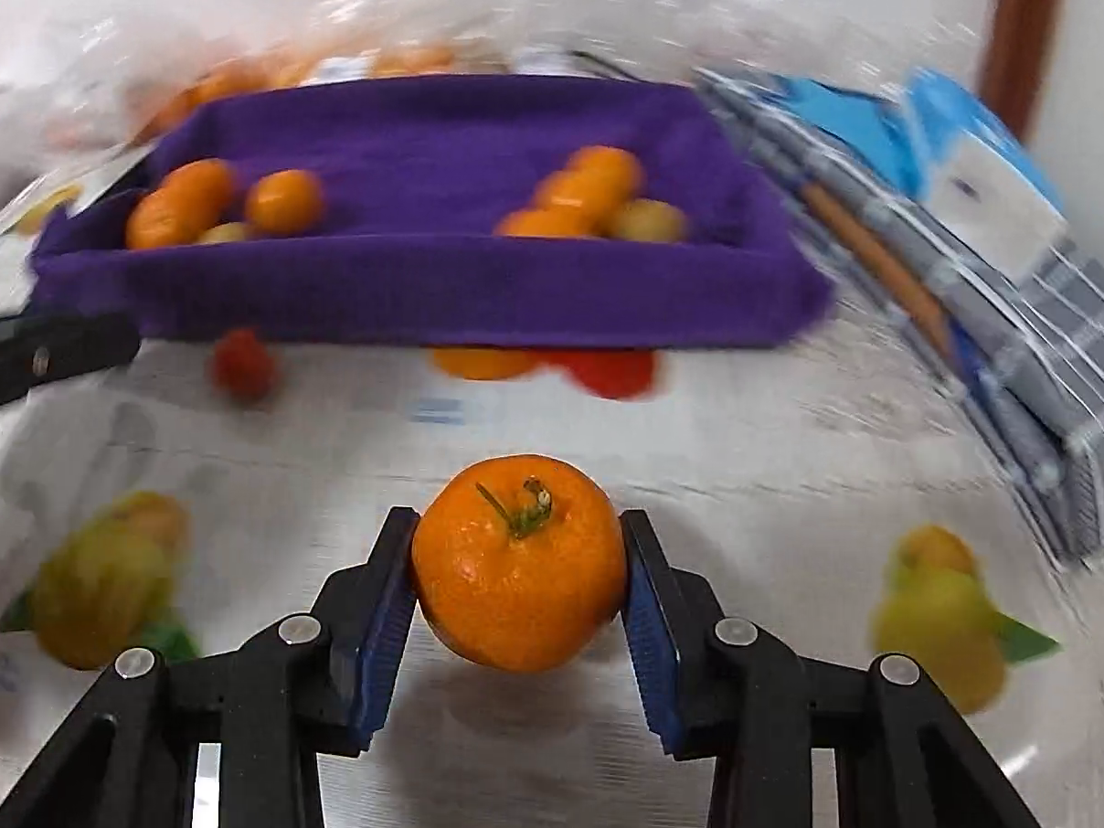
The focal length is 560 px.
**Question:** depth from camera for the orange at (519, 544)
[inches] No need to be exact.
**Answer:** 4 inches.

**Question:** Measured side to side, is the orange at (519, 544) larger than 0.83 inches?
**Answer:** Yes.

